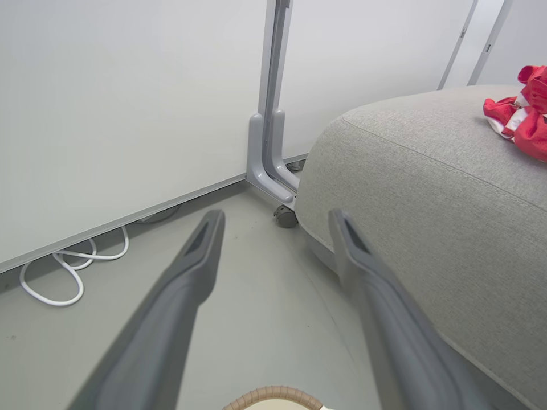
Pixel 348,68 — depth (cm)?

Approx. 81.1 cm

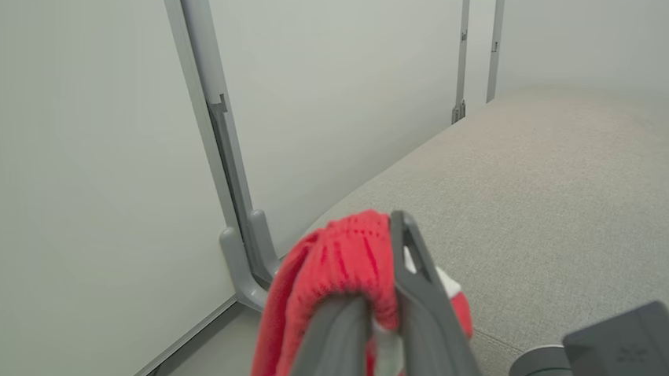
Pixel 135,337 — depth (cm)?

Approx. 72.1 cm

